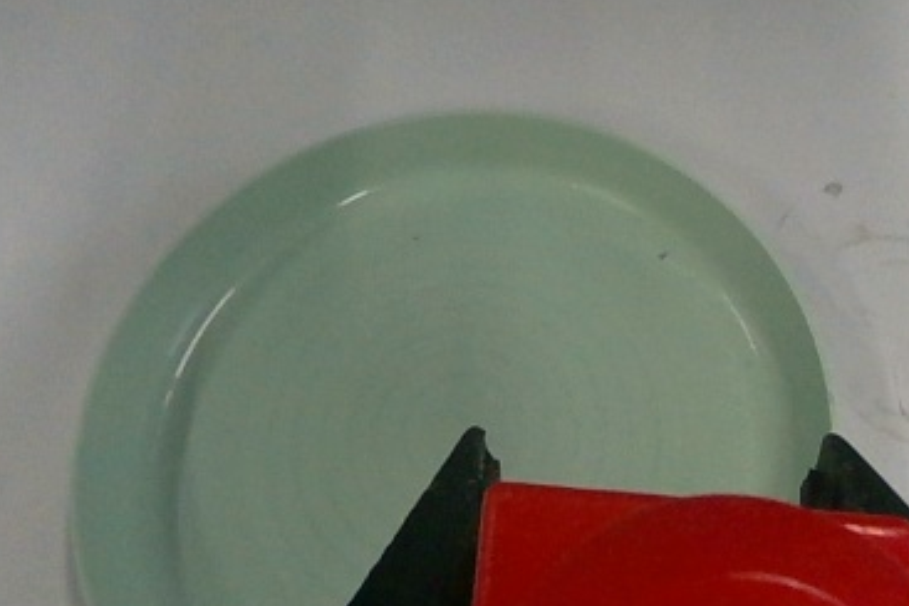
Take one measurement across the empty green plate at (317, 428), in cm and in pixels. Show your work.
Physical size: about 18.5 cm
Edge pixels: (72, 539), (751, 233)
Size in pixels = sqrt((751 - 72)^2 + (539 - 233)^2) = 745 px
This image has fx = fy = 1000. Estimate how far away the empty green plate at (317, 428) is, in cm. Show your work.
Depth = focal length * physical size / size in pixels = 1000 * 18.5 / 745 = 24.8 cm
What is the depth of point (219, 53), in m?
0.34
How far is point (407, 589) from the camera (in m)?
0.07
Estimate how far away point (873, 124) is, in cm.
32.0
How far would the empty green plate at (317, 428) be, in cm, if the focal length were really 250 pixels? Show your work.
Depth = focal length * physical size / size in pixels = 250 * 18.5 / 745 = 6.2 cm
